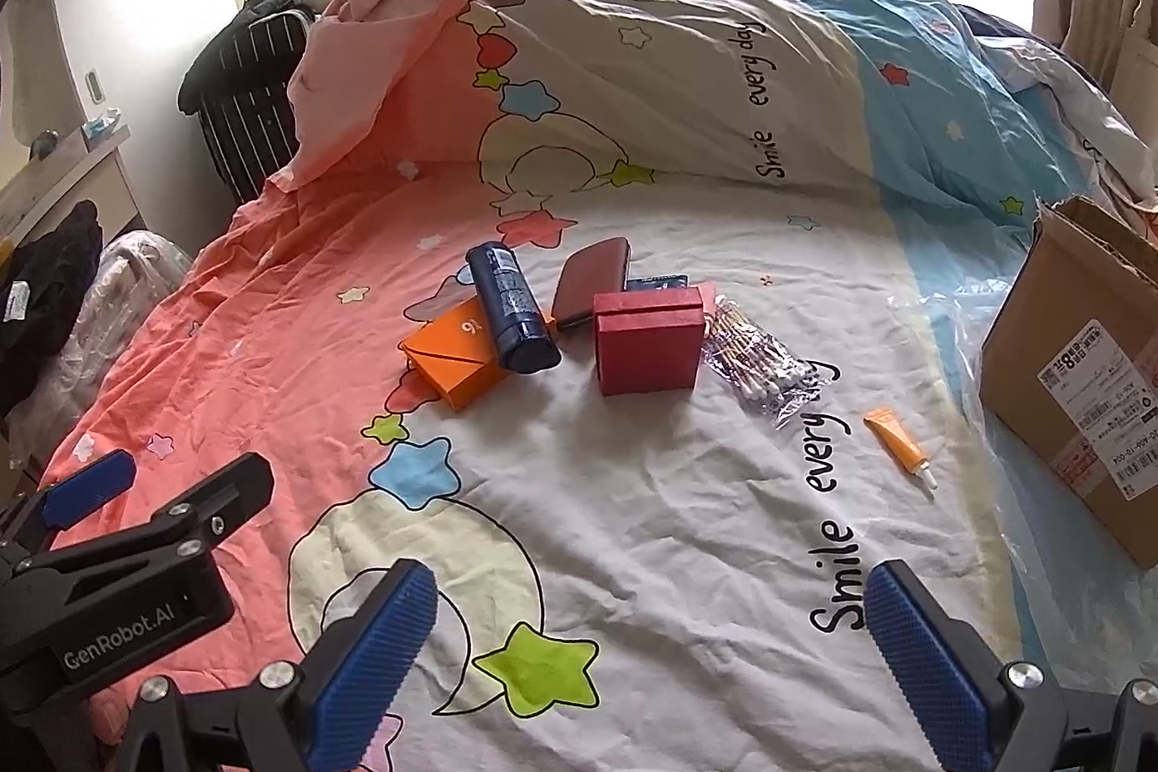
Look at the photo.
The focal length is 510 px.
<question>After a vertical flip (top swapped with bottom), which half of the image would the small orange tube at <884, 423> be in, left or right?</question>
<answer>right</answer>
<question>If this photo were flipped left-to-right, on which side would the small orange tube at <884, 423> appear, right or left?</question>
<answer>left</answer>
